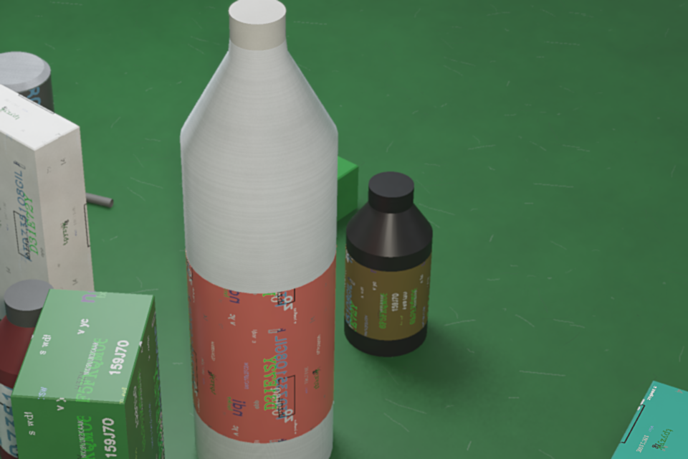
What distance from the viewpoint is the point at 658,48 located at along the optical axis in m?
1.485

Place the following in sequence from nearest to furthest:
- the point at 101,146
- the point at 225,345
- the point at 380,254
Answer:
the point at 225,345, the point at 380,254, the point at 101,146

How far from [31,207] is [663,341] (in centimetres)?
43.9

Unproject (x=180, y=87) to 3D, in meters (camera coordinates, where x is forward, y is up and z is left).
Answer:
(1.418, 0.121, 0.139)

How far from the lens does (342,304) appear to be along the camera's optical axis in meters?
1.182

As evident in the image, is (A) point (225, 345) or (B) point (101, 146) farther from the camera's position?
(B) point (101, 146)

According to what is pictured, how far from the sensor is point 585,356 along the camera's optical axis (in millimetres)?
1140

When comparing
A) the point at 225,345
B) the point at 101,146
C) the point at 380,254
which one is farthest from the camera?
the point at 101,146

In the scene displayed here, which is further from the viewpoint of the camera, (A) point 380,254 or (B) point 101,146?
(B) point 101,146

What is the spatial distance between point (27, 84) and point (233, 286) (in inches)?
11.98

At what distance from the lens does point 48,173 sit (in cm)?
105.1

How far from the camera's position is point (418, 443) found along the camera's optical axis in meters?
1.068

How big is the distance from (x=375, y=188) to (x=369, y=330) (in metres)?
0.104

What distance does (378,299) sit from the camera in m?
1.107

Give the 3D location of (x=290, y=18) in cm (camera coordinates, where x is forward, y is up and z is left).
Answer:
(151.9, 19.2, 4.9)

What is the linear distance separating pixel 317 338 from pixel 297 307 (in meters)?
0.035

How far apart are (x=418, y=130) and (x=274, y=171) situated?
1.594ft

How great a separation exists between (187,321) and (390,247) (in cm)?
16.8

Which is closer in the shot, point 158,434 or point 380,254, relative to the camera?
point 158,434

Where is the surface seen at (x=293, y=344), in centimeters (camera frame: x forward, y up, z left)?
(96.8, -6.7, 2.9)

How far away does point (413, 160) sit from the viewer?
4.373 feet

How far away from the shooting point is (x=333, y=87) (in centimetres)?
142.1

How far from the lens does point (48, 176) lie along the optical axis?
105.2cm
